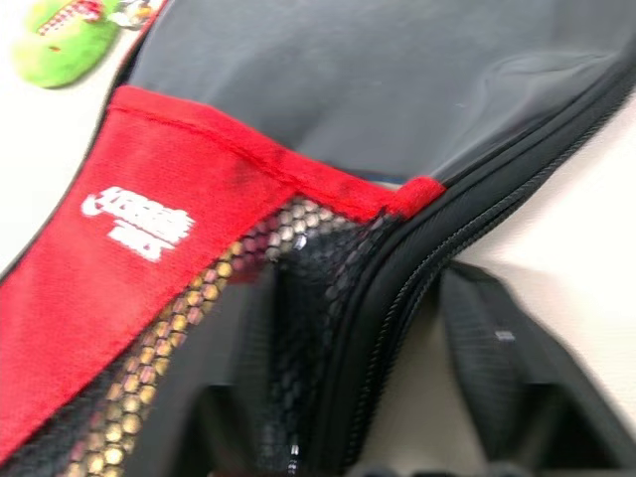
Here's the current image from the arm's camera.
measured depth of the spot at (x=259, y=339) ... 7.6 centimeters
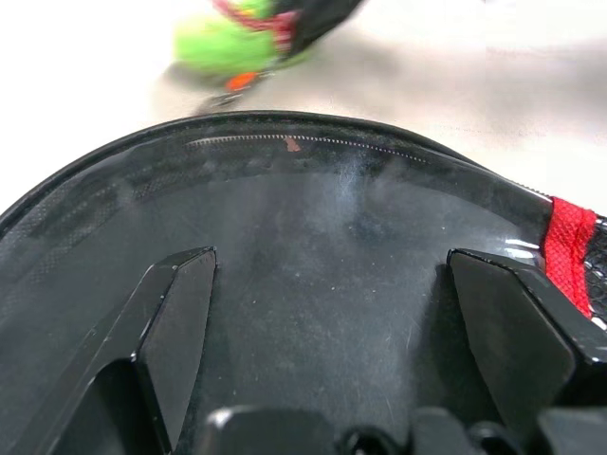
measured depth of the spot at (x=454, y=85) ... 17.6 centimeters
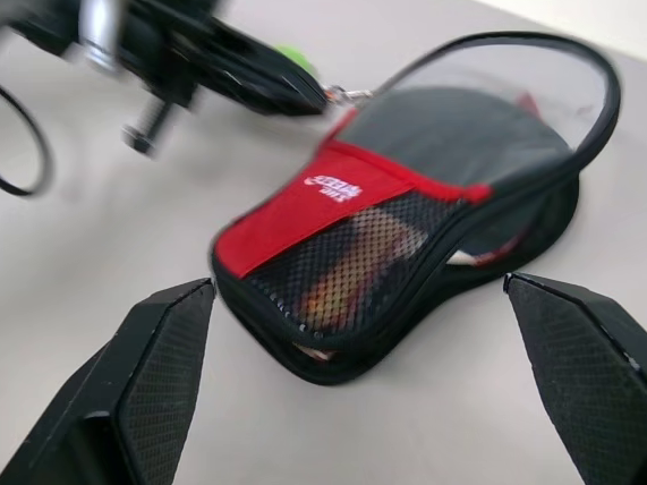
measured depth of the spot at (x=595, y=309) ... 7.7 centimeters
